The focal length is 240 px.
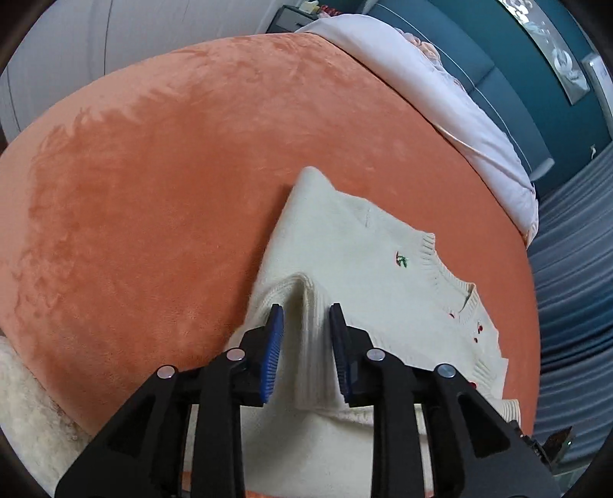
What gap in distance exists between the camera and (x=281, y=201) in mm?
216

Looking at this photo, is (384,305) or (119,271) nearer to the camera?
(119,271)

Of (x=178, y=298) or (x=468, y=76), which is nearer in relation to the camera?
(x=178, y=298)

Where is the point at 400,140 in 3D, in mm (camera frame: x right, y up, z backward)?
(202, 236, -446)

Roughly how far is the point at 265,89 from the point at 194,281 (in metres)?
0.29

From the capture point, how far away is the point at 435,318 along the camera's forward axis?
24.0 cm

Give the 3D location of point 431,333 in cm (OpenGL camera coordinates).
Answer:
(13.9, -9.3, -22.6)

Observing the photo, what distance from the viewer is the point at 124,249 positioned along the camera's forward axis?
129mm

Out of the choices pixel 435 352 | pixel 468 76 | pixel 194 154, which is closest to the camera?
pixel 194 154

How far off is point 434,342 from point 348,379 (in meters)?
0.21

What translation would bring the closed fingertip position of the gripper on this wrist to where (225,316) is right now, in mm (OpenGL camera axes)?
(-55, -11, -20)

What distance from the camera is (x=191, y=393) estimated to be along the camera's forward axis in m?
0.06

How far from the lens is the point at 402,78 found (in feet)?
2.08

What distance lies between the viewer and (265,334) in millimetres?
91

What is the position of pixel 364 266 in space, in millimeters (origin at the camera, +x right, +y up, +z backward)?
(52, -15, -211)

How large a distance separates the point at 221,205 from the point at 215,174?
3.3 cm

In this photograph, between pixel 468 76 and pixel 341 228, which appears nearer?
pixel 341 228

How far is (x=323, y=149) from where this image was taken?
0.28m

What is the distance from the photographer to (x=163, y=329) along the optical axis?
0.412 feet

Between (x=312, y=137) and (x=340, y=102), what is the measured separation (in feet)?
0.56

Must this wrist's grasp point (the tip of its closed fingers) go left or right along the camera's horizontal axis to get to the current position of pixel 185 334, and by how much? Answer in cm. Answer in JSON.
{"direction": "left", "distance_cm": 7.8}

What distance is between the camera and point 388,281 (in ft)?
0.73

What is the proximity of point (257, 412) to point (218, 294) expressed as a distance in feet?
0.28

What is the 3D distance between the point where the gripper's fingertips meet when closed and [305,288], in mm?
13

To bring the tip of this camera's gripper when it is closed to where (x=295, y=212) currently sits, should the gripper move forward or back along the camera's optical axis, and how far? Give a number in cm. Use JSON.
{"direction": "forward", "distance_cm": 6.1}

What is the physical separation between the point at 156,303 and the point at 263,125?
0.22 meters

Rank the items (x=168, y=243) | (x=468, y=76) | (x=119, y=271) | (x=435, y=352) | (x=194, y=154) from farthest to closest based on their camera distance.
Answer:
(x=468, y=76)
(x=435, y=352)
(x=194, y=154)
(x=168, y=243)
(x=119, y=271)
